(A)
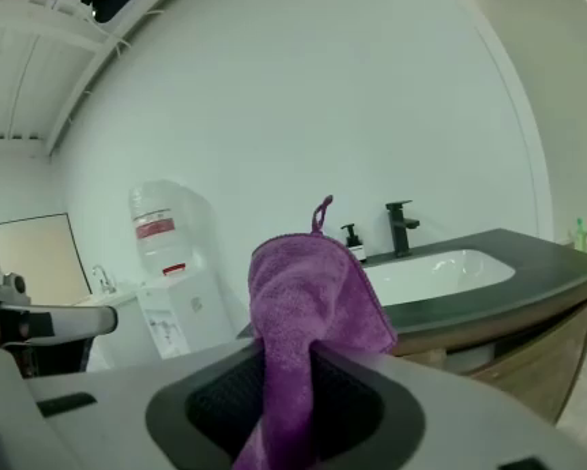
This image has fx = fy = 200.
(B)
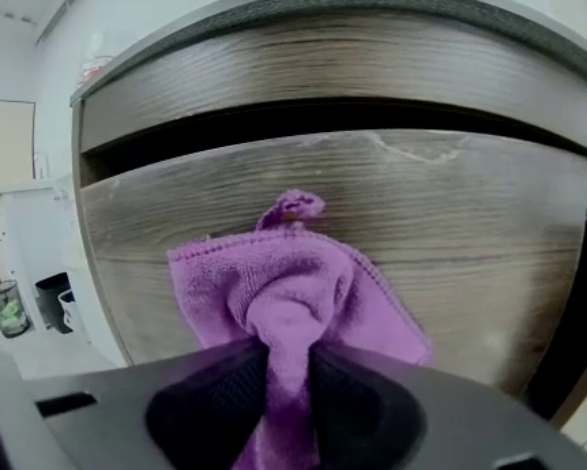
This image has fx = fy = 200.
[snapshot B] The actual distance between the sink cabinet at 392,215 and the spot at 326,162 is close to four centimetres.
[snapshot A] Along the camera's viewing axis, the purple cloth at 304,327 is ten centimetres out.
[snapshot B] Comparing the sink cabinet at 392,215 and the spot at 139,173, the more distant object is the spot at 139,173.
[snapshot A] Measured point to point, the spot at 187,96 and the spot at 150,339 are one hundred sixty-three centimetres apart.
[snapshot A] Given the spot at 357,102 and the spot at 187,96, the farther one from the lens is the spot at 187,96.
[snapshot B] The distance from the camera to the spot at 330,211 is nine centimetres.
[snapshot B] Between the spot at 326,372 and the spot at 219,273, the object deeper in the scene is the spot at 219,273.
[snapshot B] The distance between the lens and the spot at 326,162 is nine centimetres.
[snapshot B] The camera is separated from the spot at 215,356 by eight centimetres.
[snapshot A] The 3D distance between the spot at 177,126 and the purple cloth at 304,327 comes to one hundred twenty-seven centimetres.
